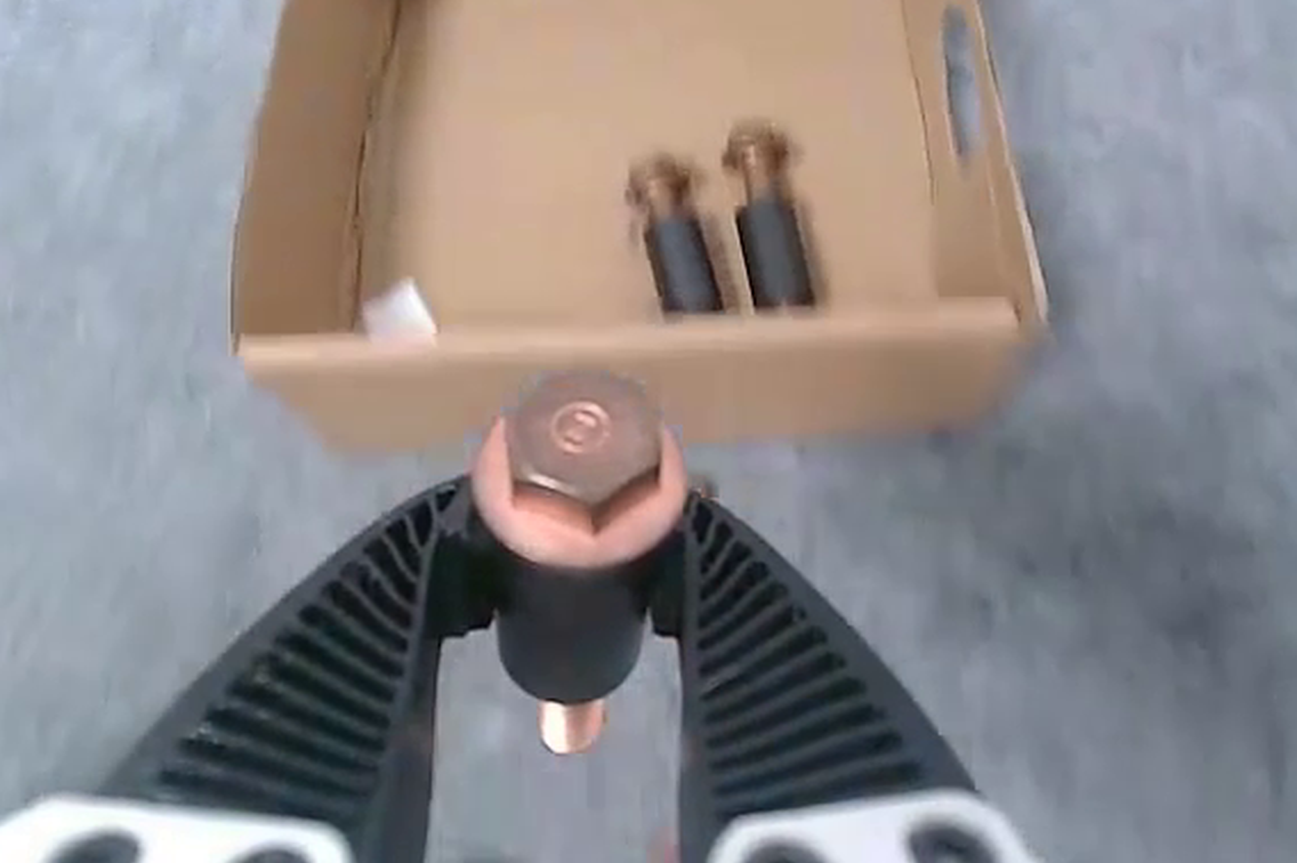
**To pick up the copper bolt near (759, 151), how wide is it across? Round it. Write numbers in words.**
two centimetres

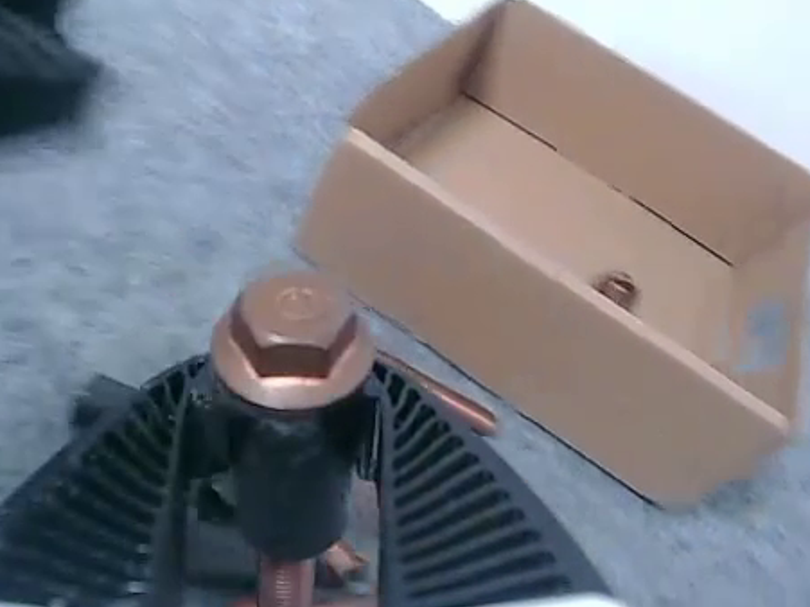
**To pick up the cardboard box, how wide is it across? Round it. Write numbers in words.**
twenty centimetres

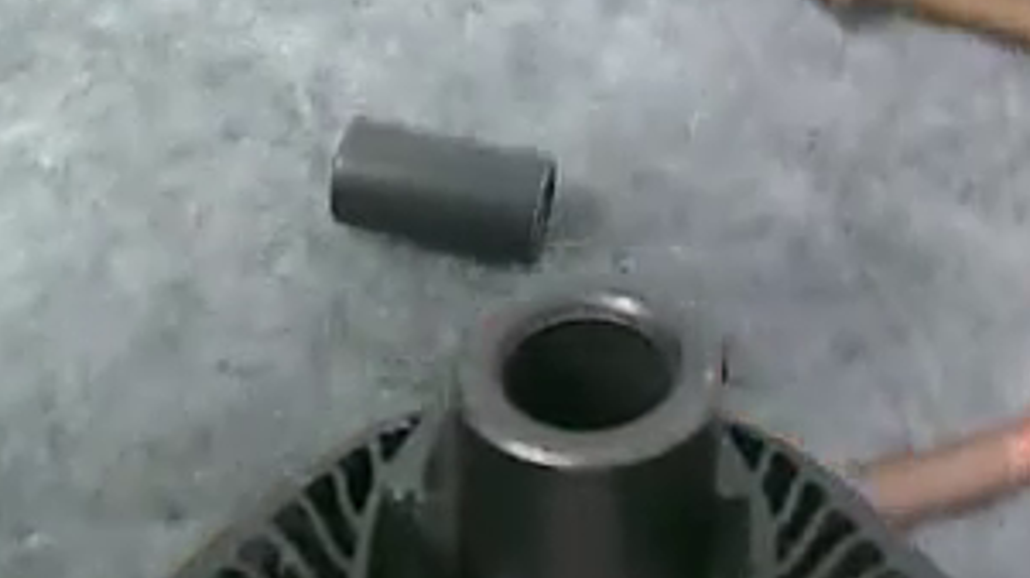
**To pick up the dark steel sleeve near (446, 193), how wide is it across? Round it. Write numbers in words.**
two centimetres

